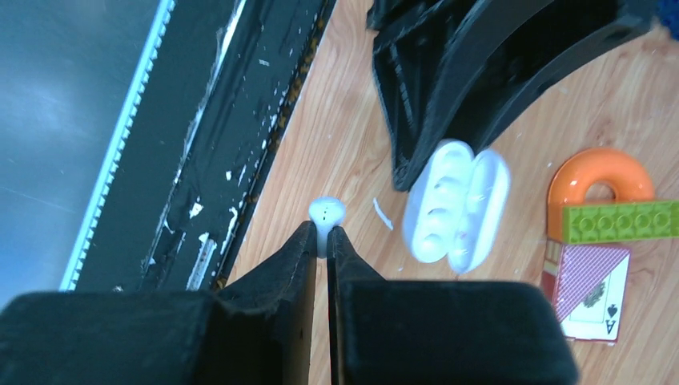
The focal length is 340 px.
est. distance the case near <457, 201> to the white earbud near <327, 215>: 7.8 centimetres
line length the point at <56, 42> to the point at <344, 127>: 26.1 centimetres
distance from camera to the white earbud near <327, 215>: 13.9 centimetres
